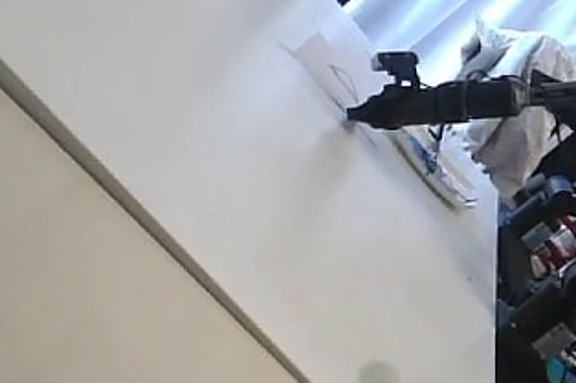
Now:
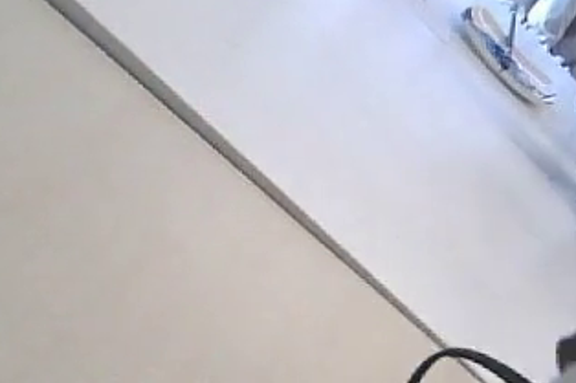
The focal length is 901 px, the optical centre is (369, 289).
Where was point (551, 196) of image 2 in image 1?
[469, 297]
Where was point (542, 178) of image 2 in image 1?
[461, 279]
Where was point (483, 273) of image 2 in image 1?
[403, 370]
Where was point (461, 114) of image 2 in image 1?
[388, 214]
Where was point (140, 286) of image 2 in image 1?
[70, 369]
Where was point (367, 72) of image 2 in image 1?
[302, 169]
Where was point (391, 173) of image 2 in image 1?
[320, 267]
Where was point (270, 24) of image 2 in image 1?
[211, 118]
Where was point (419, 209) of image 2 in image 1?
[345, 304]
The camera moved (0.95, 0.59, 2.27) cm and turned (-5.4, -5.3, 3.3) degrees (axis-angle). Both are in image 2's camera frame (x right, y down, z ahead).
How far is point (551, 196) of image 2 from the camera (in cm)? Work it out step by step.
In image 1: (469, 297)
Lens distortion: small
With the camera's turn undone = (469, 297) rotated by (5.4, 5.3, -3.3) degrees = (553, 203)
Parallax in y = 203 - 196 = 7 px, too small to triangulate
Estimated depth ≈ 112.9 cm
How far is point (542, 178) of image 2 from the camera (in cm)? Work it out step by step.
In image 1: (461, 279)
Lens distortion: small
With the camera's turn undone = (461, 279) rotated by (5.4, 5.3, -3.3) degrees = (544, 185)
Parallax in y = 185 - 178 = 7 px, too small to triangulate
Estimated depth ≈ 114.9 cm
